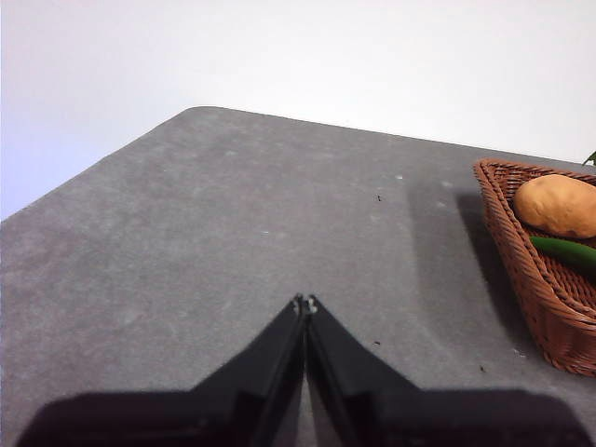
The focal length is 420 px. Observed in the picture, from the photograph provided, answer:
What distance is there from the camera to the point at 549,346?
0.985 ft

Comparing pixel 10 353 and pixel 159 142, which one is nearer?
pixel 10 353

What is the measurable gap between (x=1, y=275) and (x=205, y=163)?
274mm

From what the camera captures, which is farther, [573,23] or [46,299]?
[573,23]

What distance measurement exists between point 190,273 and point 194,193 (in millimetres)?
146

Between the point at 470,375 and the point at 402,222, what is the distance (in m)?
0.209

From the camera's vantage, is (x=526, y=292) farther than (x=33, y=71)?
No

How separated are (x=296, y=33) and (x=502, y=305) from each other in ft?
1.740

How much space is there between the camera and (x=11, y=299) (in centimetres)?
29.7

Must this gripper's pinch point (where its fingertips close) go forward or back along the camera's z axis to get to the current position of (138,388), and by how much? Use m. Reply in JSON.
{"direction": "forward", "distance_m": 0.115}

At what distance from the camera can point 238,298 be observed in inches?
12.89

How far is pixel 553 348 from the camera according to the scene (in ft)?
0.974

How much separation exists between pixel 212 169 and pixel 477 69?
0.459 m

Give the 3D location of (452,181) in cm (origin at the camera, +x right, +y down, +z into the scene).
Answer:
(20.5, -6.0, 59.2)

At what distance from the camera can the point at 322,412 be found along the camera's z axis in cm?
9.5

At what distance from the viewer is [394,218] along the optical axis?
475mm

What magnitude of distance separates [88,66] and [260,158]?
16.00 inches

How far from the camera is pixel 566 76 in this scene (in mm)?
676

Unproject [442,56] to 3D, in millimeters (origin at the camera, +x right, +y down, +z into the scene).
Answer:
(220, -269, 680)

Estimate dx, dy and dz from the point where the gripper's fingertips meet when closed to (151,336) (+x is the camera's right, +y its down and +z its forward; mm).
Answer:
(-103, 48, 151)

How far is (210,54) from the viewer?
715 millimetres

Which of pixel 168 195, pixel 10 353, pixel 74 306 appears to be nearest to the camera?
pixel 10 353

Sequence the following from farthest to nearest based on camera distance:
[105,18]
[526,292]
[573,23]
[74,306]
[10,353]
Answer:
[105,18], [573,23], [526,292], [74,306], [10,353]

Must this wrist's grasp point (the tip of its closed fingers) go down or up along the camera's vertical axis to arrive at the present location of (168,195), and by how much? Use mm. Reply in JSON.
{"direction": "up", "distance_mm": 58}

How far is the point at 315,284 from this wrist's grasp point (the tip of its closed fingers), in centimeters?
22.3

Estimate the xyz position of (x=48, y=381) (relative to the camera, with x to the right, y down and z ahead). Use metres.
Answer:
(-0.148, 0.091, 0.245)

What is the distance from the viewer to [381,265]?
1.281 ft
